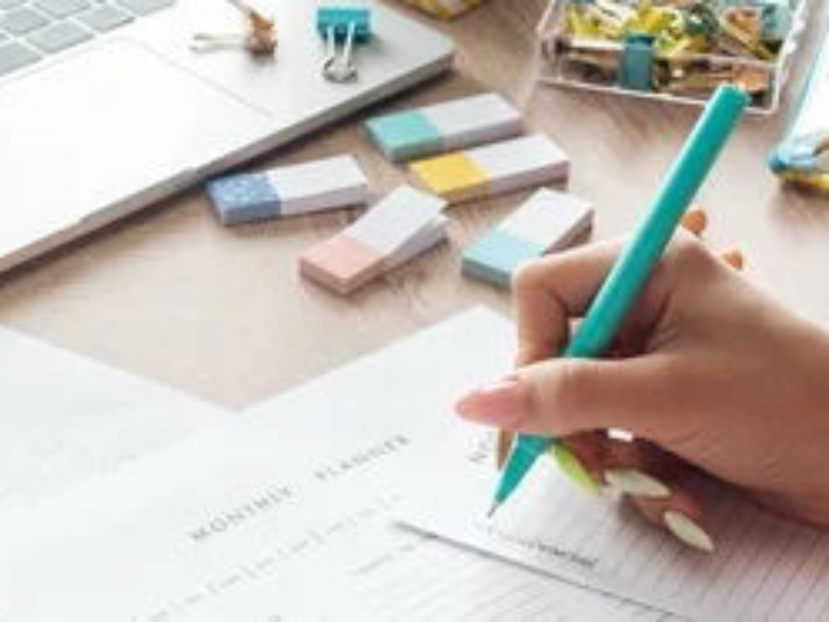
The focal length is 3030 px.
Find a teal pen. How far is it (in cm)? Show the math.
Location: (636, 262)
Opposite edges: (489, 513), (737, 91)
Size in the image = sqrt((737 - 489)^2 + (513 - 91)^2) = 489 px
Physical size: about 13.4 cm
Depth = focal length * physical size / size in the image = 3030 * 13.4 / 489 = 83.0 cm
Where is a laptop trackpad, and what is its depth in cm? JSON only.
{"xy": [28, 158], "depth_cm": 98.9}
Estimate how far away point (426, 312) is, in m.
0.929
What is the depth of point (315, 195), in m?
0.973
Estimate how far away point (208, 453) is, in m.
0.863
